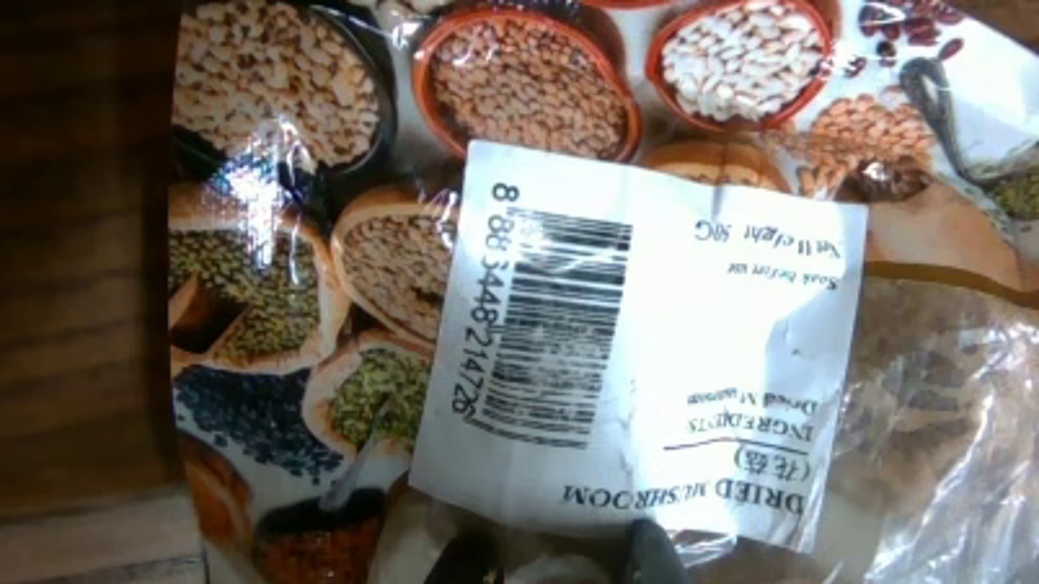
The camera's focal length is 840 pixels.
Grasp planning: width of the white barcode label located at <652, 290>? Report lengths in centimetres. Digits only.
4.4
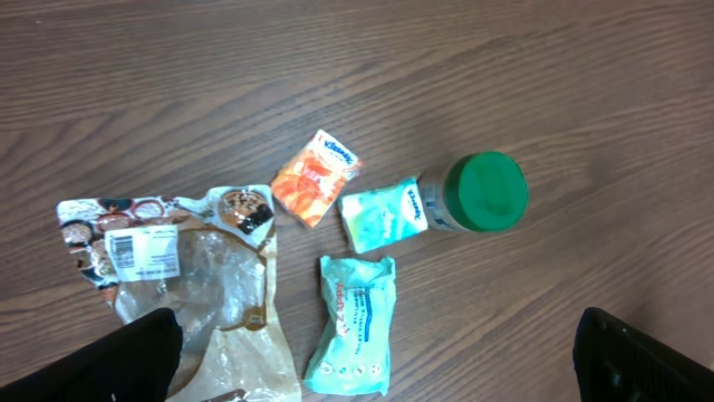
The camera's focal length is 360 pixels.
Grasp planning: width of the teal pouch located at <383, 211>? Report lengths in centimetres. Digits only.
4.9
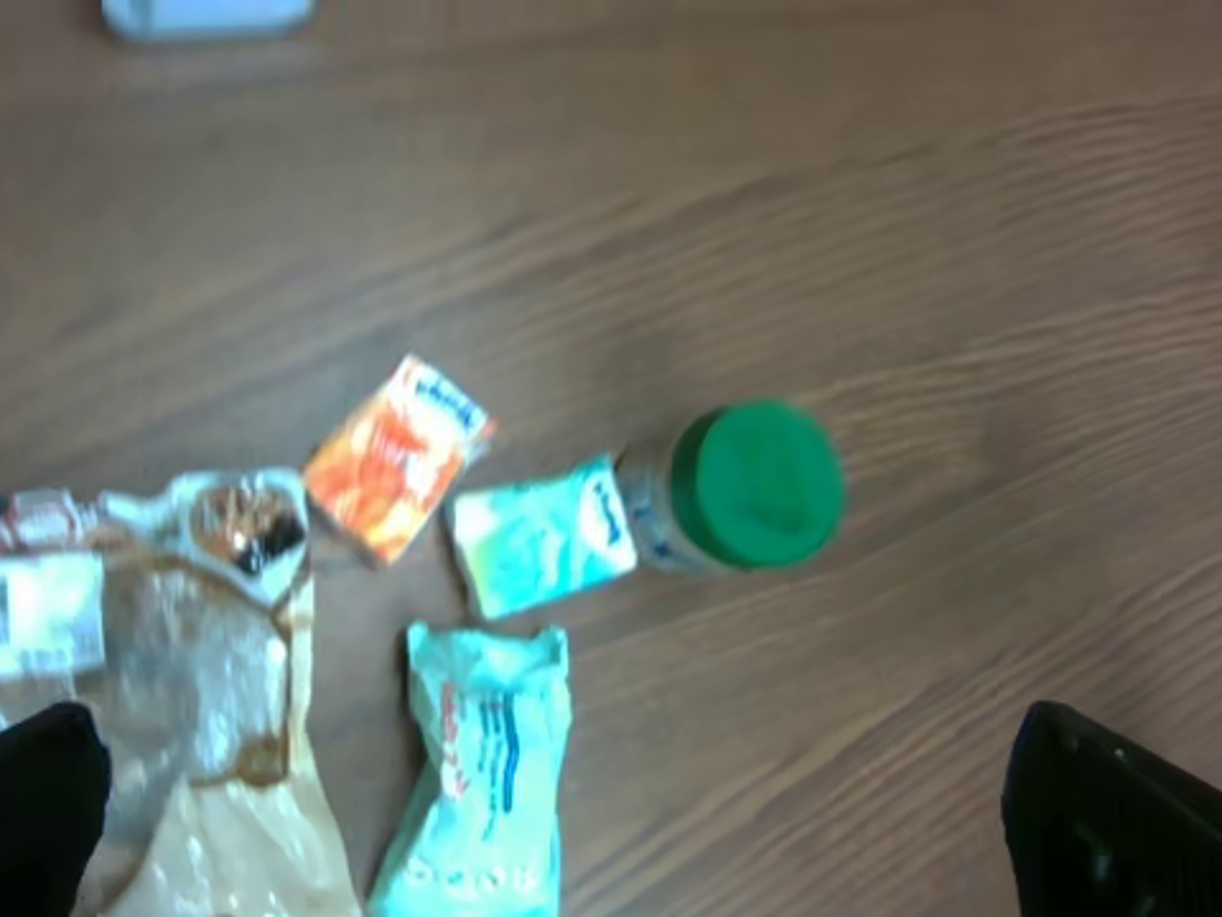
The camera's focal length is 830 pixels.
Grasp planning: width of the pale green packet located at <540, 531>? Report lengths in centimetres. Digits only.
5.0
